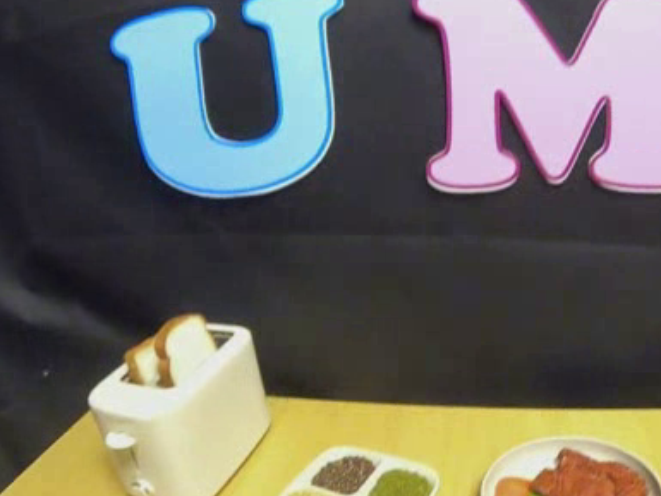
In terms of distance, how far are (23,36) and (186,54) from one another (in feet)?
1.140

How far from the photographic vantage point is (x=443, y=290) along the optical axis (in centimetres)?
77.5

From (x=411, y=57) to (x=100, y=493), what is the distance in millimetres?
762

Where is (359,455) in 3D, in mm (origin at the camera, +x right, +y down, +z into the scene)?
(35, 296, 657)

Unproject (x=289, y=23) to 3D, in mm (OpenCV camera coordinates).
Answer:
(-58, -354, 711)

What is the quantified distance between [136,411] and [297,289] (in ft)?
1.129

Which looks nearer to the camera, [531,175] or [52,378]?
[531,175]

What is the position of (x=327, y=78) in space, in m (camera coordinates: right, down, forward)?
(-0.006, -0.263, 0.725)

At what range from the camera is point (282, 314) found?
85.2cm

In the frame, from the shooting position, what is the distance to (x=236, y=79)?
75.5 cm

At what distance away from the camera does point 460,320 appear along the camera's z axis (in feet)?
2.560

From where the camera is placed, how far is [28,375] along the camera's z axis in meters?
1.025

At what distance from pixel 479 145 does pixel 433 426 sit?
0.445m

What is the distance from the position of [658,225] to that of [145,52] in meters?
0.780

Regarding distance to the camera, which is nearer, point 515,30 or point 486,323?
point 515,30

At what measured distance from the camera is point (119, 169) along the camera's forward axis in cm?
84.6

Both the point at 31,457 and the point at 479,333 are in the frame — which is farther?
the point at 31,457

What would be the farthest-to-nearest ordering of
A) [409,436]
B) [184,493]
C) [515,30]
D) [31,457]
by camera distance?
[31,457], [409,436], [515,30], [184,493]

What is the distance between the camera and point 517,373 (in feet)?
2.555

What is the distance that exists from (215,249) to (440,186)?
1.153 ft

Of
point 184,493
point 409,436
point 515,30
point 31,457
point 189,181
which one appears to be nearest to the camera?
point 184,493

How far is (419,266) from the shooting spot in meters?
0.773

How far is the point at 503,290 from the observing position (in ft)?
2.468
